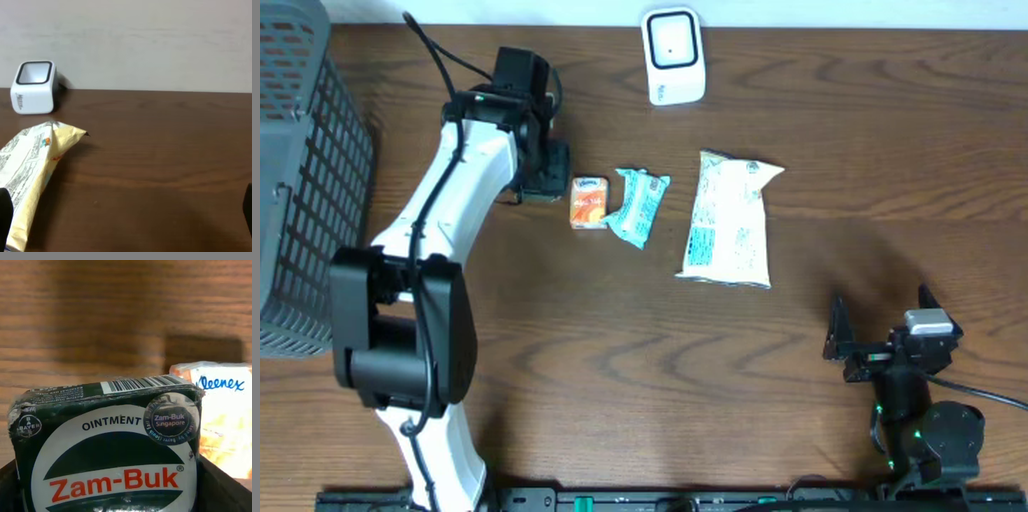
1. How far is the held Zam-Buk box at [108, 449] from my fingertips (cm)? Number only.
3.0
